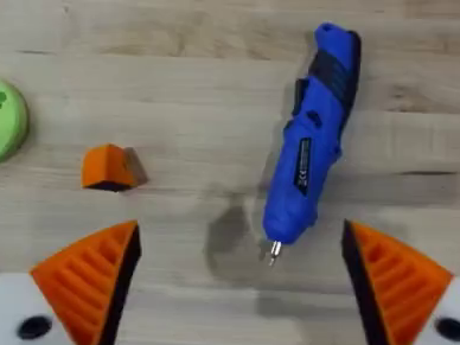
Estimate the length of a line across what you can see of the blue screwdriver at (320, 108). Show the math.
Actual span ≈ 20.0 cm
Edge pixels: (287, 243), (340, 28)
Span in pixels = √((340 − 287)² + (243 − 28)²) = 221 px
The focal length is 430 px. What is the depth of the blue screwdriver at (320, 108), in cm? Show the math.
Distance = focal length × actual span / span in pixels = 430 × 20.0 / 221 = 38.9 cm
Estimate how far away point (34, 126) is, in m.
0.435
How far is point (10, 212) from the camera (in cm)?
43.7
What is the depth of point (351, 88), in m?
0.392
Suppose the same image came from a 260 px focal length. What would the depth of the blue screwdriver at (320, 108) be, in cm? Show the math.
Distance = focal length × actual span / span in pixels = 260 × 20.0 / 221 = 23.5 cm
